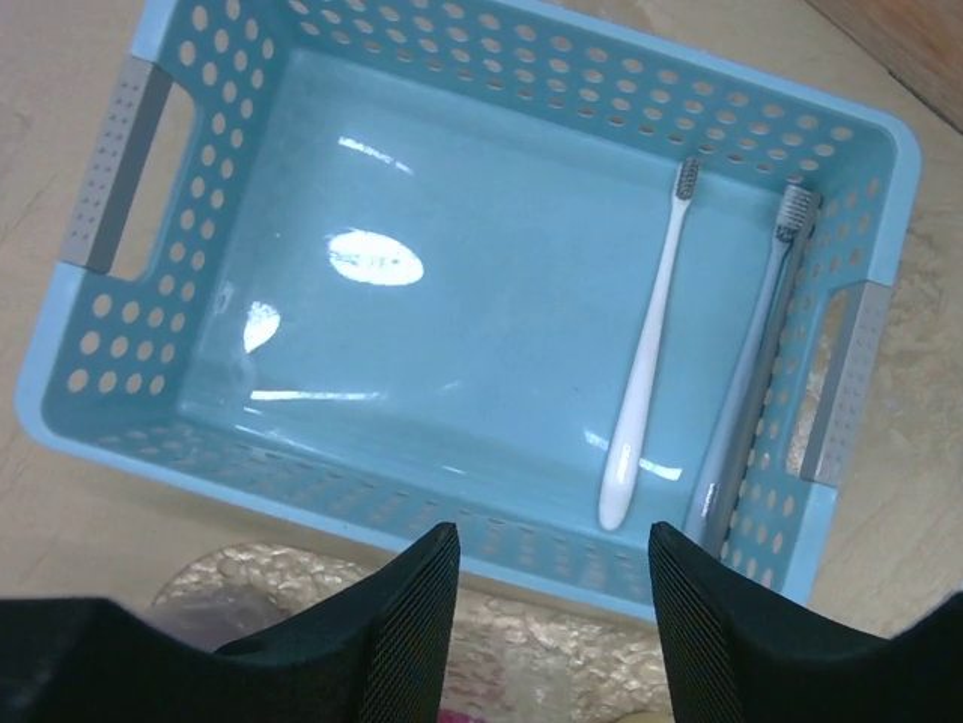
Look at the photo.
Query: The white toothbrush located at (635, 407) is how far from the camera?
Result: roughly 31.5cm
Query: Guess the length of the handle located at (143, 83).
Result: roughly 7.8cm
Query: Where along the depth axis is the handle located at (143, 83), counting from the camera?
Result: roughly 23.5cm
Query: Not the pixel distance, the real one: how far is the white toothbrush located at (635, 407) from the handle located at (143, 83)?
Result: roughly 23.8cm
